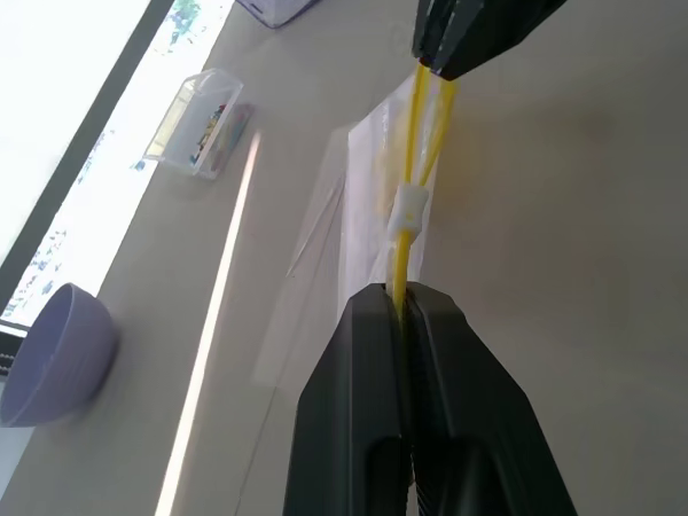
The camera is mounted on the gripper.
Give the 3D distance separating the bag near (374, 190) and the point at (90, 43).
69.6 cm

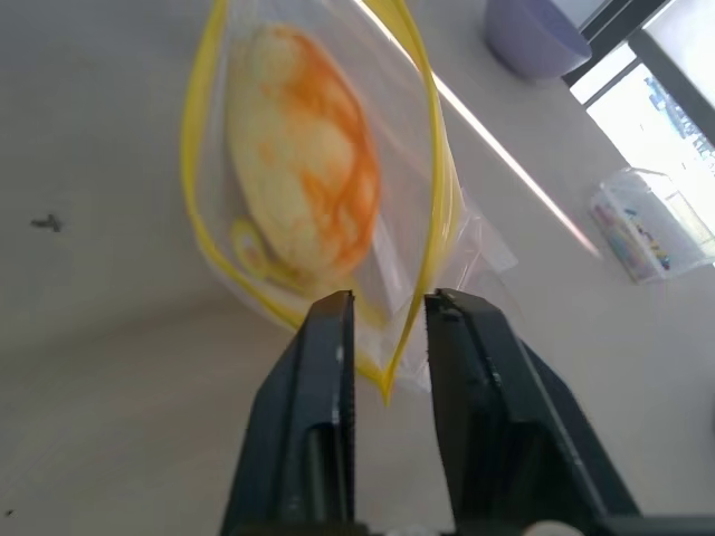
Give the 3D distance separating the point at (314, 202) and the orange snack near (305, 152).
1.6 cm

